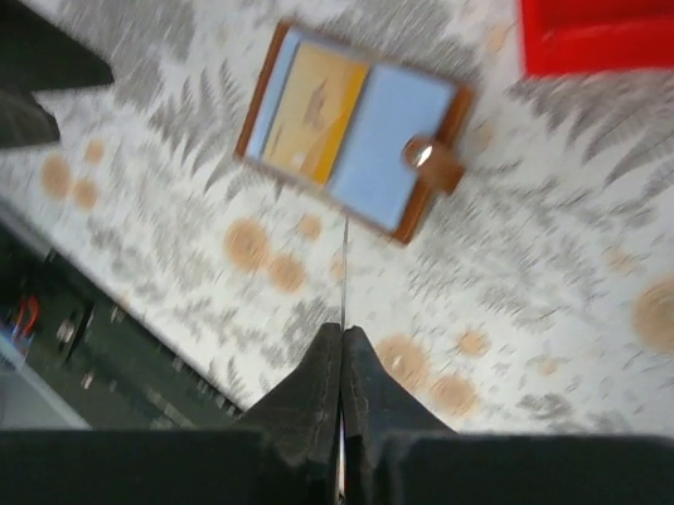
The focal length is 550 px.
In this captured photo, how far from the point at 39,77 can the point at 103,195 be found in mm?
254

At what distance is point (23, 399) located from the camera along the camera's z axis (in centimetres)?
54.2

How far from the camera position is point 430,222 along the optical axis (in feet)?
1.176

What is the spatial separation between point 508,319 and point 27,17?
29.6 cm

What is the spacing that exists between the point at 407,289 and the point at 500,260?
0.212ft

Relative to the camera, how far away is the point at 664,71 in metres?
0.296

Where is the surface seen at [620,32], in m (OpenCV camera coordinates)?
(0.139, -0.108, 0.265)

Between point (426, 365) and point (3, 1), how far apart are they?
301mm

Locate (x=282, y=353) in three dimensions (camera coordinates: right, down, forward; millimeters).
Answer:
(-41, 77, 413)

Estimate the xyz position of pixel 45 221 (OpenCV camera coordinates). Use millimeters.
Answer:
(-272, -29, 512)

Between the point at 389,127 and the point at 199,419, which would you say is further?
the point at 199,419

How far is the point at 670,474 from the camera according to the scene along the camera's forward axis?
0.031 metres

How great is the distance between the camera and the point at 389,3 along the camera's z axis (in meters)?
0.359

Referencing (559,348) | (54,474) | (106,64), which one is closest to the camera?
(54,474)

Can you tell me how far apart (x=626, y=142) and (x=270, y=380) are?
0.962 feet

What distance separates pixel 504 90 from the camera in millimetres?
333

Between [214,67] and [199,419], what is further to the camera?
[199,419]

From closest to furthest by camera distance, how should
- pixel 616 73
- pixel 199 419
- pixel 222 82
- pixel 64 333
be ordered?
pixel 616 73
pixel 222 82
pixel 199 419
pixel 64 333

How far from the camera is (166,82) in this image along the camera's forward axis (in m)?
0.440

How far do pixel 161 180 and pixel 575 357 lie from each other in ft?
1.105

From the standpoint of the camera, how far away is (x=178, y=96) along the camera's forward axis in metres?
0.436

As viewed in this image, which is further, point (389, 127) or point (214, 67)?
point (214, 67)

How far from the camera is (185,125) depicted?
17.12 inches
